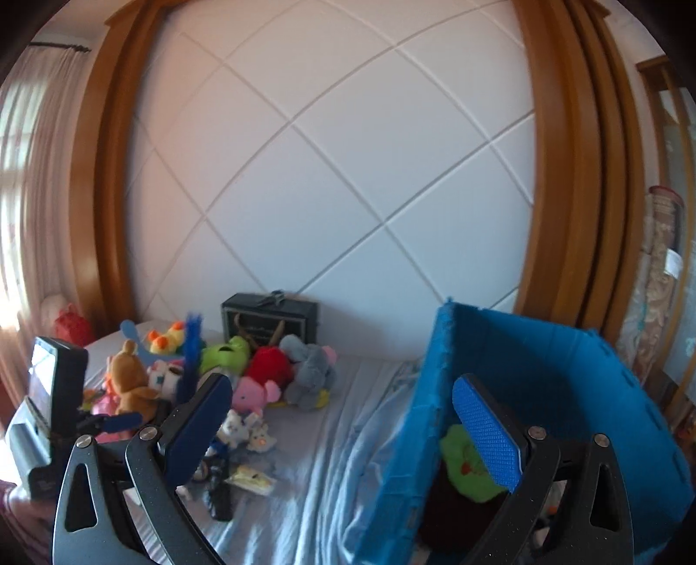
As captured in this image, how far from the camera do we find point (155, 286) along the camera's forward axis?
669 millimetres

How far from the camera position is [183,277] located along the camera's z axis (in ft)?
2.127

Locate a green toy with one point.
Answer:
[466,470]

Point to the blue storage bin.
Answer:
(566, 391)

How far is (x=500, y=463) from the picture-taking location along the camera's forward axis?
63 millimetres

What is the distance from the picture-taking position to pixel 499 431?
0.070 metres

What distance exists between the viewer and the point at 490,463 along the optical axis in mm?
69

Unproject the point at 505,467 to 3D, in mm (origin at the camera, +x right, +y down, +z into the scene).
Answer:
(51, 54, 60)

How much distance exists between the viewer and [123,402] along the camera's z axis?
0.162 m

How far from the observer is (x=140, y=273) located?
662 mm

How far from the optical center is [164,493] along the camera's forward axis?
0.040 meters

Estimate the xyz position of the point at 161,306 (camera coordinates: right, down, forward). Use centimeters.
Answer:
(-56.1, 3.1, 69.1)
